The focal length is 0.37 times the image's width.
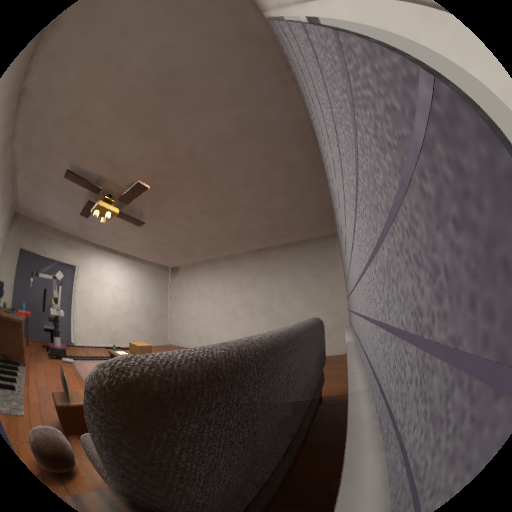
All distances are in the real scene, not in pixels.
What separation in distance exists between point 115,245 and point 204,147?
14.516 ft

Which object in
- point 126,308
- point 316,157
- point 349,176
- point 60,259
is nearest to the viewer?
point 349,176

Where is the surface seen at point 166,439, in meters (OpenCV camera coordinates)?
(-0.124, 0.254, 0.149)

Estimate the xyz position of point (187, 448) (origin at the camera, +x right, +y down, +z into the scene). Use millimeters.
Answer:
(-104, 293, 163)

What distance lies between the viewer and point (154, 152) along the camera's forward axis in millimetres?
1844

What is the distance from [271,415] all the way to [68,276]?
230.54 inches

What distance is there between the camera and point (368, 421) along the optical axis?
37.7 cm

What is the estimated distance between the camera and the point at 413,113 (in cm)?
9.9

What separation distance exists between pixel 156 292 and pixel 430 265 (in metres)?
7.077

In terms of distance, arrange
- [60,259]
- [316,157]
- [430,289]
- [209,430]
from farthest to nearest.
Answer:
[60,259], [316,157], [209,430], [430,289]

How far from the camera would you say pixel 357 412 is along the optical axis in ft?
1.505

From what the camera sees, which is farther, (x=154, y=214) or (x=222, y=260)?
(x=222, y=260)

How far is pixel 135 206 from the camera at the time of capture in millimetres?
2866

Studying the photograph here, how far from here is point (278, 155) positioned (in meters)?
2.122

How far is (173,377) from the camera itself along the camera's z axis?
0.239 m

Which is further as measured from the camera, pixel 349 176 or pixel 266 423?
pixel 349 176

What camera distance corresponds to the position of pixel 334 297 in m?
4.121

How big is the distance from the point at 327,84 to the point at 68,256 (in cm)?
602.2

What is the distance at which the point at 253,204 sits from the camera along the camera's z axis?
10.503 feet

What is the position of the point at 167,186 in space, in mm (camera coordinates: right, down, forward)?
(-1350, -1060, 2514)

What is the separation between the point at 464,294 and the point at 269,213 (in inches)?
139.16

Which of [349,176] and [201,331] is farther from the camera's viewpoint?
[201,331]

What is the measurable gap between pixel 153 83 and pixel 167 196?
6.291ft
